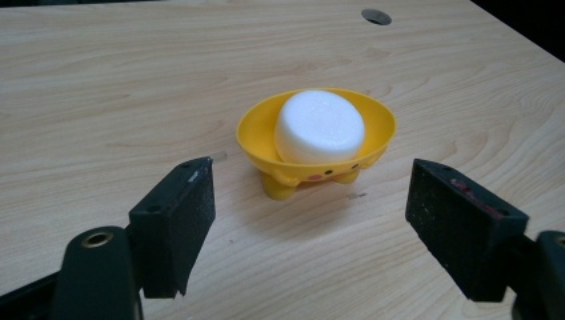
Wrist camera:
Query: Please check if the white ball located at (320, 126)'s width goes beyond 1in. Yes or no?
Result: yes
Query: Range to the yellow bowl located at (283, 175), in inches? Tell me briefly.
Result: Somewhere near 7.8in.
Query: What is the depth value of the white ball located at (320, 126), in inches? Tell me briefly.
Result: That's 7.9in.
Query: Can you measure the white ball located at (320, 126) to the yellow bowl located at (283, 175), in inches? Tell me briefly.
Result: Looks like 1.7in.
